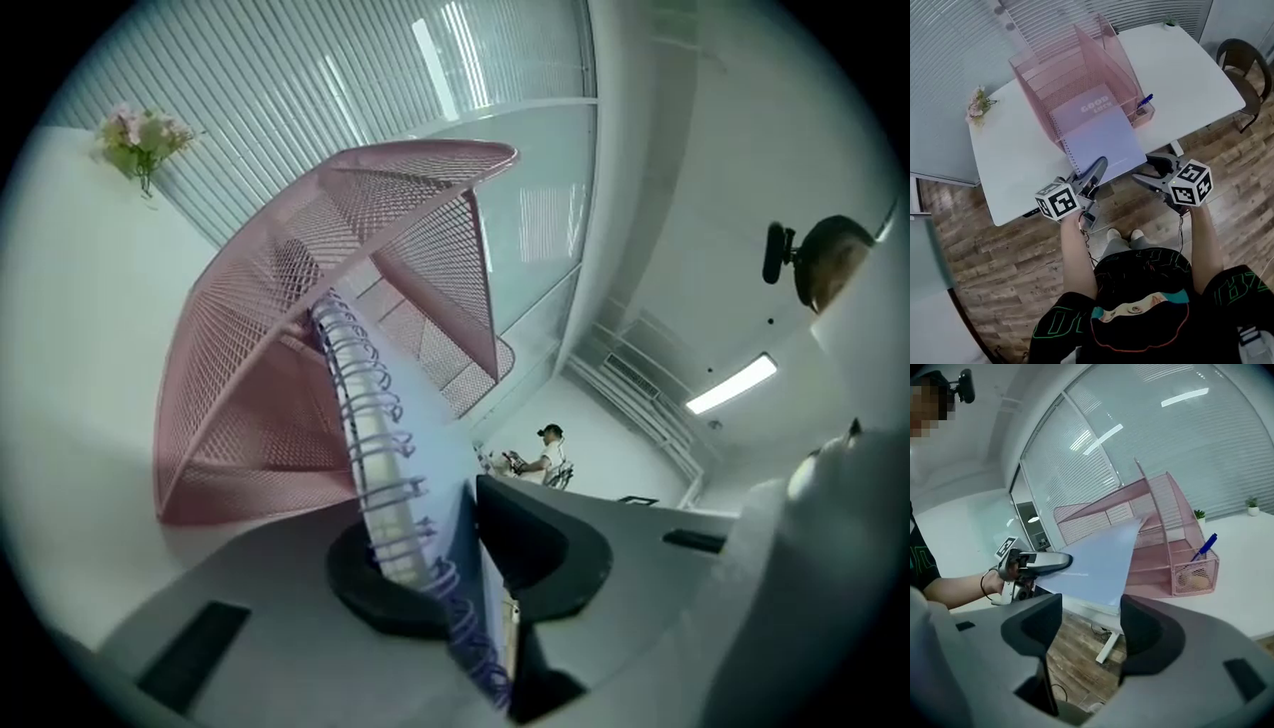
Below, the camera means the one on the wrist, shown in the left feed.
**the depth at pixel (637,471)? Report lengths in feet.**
7.9 ft

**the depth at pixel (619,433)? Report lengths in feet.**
8.8 ft

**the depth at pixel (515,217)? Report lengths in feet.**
2.5 ft

